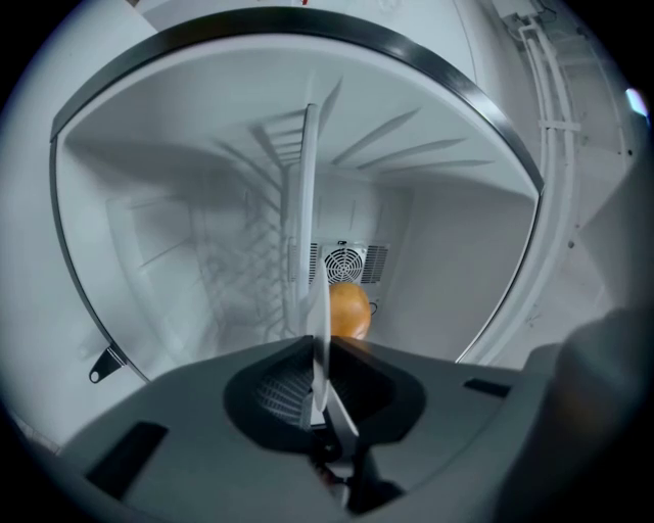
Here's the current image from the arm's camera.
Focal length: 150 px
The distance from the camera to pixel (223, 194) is 208 mm.
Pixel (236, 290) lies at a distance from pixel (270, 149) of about 259 mm.
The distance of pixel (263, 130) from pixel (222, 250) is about 220 mm.
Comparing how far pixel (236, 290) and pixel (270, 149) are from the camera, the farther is pixel (236, 290).
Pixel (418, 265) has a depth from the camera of 270 mm.
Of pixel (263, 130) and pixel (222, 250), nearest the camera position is pixel (263, 130).
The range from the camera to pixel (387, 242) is 301 mm.
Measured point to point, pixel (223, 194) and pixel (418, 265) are 364 mm apart.
